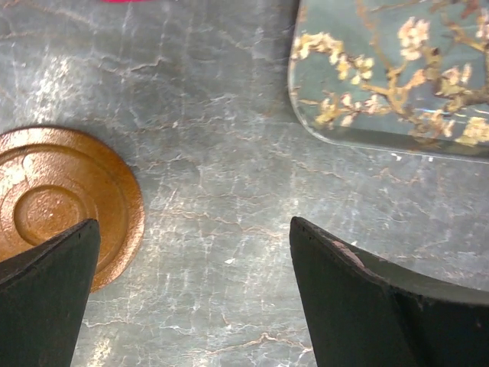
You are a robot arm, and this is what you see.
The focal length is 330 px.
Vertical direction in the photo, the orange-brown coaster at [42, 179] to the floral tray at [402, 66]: up.
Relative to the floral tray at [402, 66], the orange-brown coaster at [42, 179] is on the left in the image.
